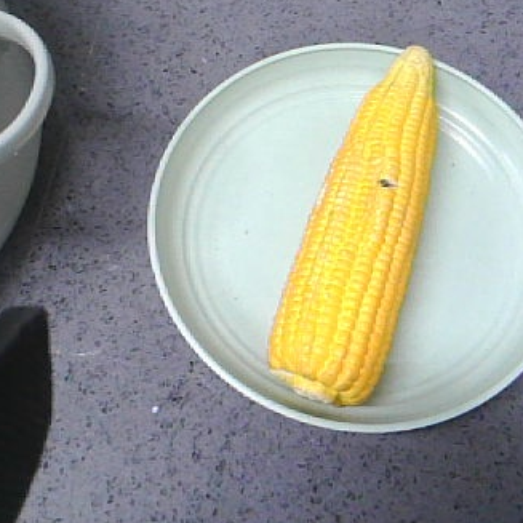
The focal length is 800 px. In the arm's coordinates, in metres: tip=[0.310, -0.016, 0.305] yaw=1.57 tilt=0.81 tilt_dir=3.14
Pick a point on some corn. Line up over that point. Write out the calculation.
Corn: at (336, 319)
Where the gripper would land: (282, 486)
Error right in the image ≈ 0.020 m
Error up in the image ≈ 0.060 m
Image right, in the arm's axes = (cos(yaw), sin(yaw)) = (cos(1.57), sin(1.57)) = (0.001, 1.000)
Image up, in the arm's axes = (-sin(yaw), cos(yaw)) = (-1.000, 0.001)
Move = error right × image right + error up × image up = 0.020 × (0.001, 1.000) + 0.060 × (-1.000, 0.001) = (-0.060, 0.020) m
Goal = tip + move = (0.310, -0.016) + (-0.060, 0.020) = (0.250, 0.004) m
Length of the move = √((-0.060)² + 0.020²) = 0.063 m
Lined up already (within 0.02 m)? 0.063 ≥ 0.02, so no
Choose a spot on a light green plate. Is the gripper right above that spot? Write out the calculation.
Light green plate: at (243, 163)
Where the gripper would land: (282, 486)
Error right in the image ≈ -0.022 m
Error up in the image ≈ 0.149 m
Image right, in the arm's axes = (cos(yaw), sin(yaw)) = (cos(1.57), sin(1.57)) = (0.001, 1.000)
Image up, in the arm's axes = (-sin(yaw), cos(yaw)) = (-1.000, 0.001)
Move = error right × image right + error up × image up = -0.022 × (0.001, 1.000) + 0.149 × (-1.000, 0.001) = (-0.149, -0.022) m
Goal = tip + move = (0.310, -0.016) + (-0.149, -0.022) = (0.161, -0.038) m
Length of the move = √((-0.149)² + (-0.022)²) = 0.151 m
Lined up (within 0.02 m)? 0.151 ≥ 0.02, so no
